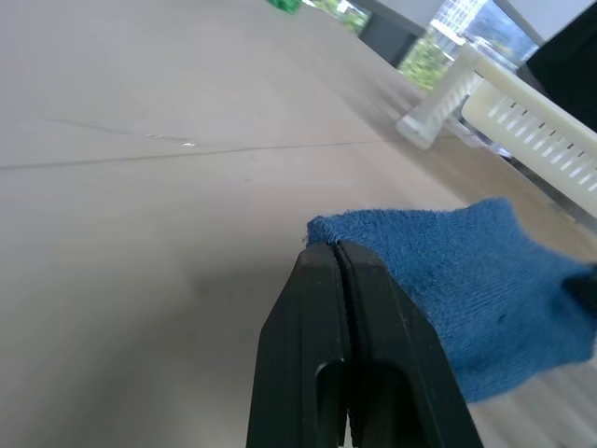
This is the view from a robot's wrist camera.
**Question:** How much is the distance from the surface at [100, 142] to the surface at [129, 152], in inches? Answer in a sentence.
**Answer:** The surface at [100, 142] and the surface at [129, 152] sit about 0.4 inches from each other.

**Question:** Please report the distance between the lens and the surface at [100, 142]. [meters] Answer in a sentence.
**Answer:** The camera is separated from the surface at [100, 142] by 0.148 meters.

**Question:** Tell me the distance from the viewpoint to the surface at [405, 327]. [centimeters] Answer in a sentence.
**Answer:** From the lens, the surface at [405, 327] is about 6.3 centimeters away.

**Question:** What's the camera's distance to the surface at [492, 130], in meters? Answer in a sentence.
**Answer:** The surface at [492, 130] is at a depth of 0.322 meters.

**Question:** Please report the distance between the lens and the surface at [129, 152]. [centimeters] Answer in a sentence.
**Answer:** The distance from the camera to the surface at [129, 152] is 15.3 centimeters.

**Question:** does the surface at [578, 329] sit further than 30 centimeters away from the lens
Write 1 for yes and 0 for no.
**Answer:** 0

